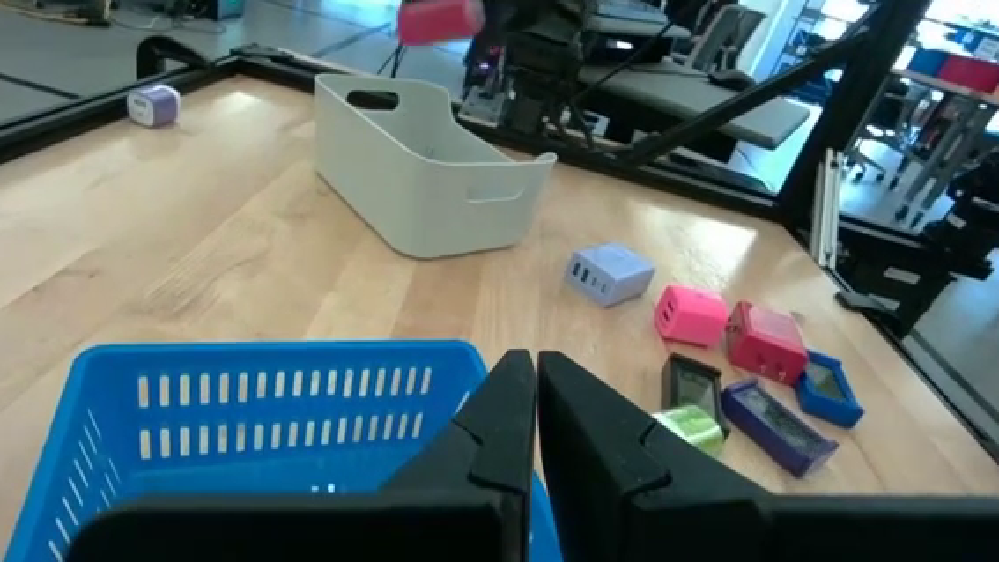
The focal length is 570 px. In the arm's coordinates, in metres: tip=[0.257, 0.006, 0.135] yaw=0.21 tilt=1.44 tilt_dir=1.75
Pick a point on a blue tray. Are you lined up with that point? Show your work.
Blue tray: at (249, 413)
Spot straight below the gripper: below the picture
Error right in the picture ≈ -0.082 m
Error up in the picture ≈ 0.094 m
Picture right, in the arm's axes = (cos(yaw), sin(yaw)) = (cos(0.21), sin(0.21)) = (0.978, 0.208)
Picture up, in the arm's axes = (-sin(yaw), cos(yaw)) = (-0.208, 0.978)
Move = error right · picture right + error up · picture up = -0.082 · (0.978, 0.208) + 0.094 · (-0.208, 0.978) = (-0.100, 0.075) m
Target = tip + move = (0.257, 0.006) + (-0.100, 0.075) = (0.157, 0.081) m
Length of the move = √((-0.100)² + 0.075²) = 0.125 m
Lined up (within 0.02 m)? 0.125 ≥ 0.02, so no
